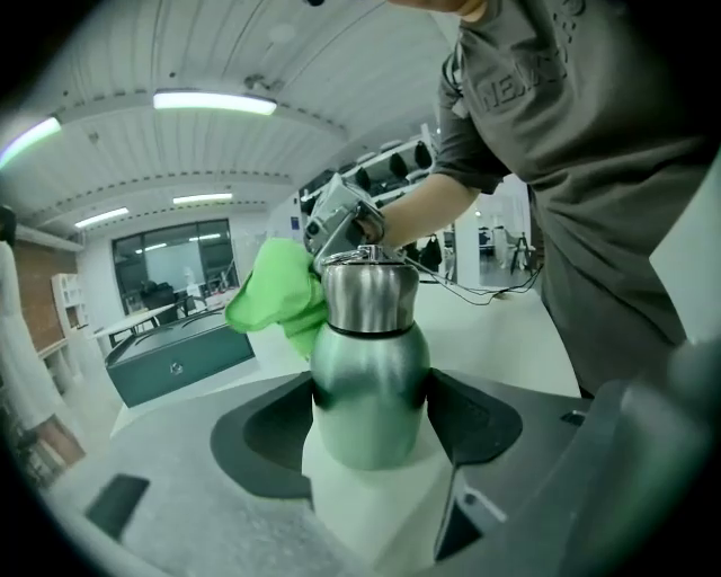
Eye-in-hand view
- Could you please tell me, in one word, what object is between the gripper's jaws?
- Bottle
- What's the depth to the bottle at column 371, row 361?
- 8.4 cm.
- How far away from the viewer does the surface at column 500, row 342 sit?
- 21.2 cm.
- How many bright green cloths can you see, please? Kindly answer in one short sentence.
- There is one bright green cloth.
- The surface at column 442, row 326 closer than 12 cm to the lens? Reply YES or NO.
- NO.
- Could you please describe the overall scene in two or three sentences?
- The photo shows a bright indoor workspace with a white table, strip lights on the ceiling and a large window in the background. A person in a dark T-shirt stands at the right, and a green cloth and a dark box are on the far side of the gripper. In the foreground, a shiny metal container with a lid sits between the dark jaws.
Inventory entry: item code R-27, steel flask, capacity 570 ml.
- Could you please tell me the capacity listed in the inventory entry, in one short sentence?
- The listed capacity is 570 ml.
